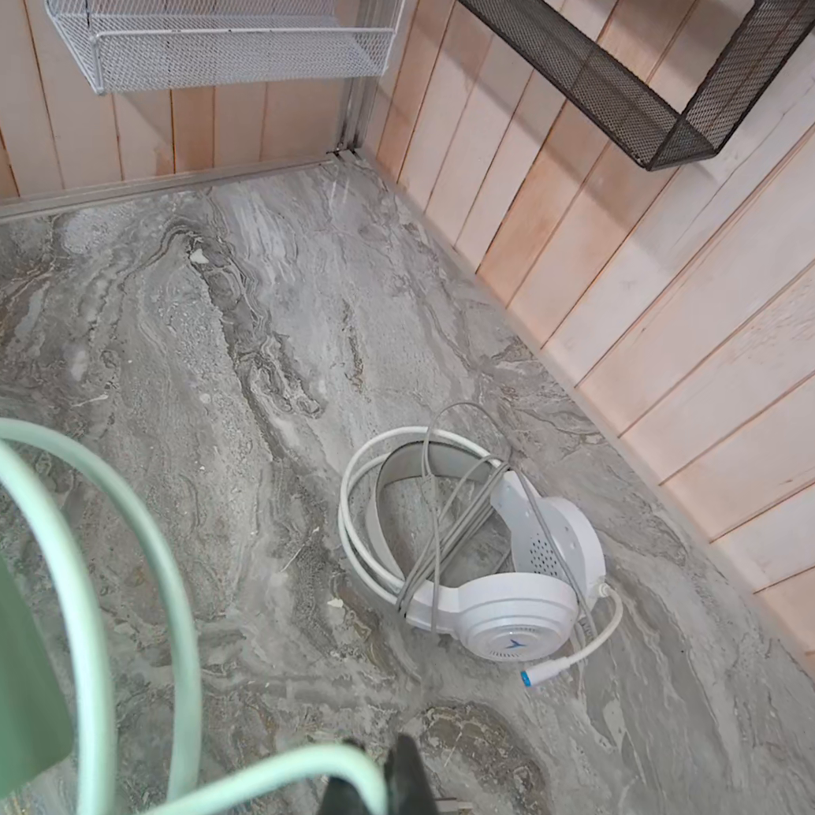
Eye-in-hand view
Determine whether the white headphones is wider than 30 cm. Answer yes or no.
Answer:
no
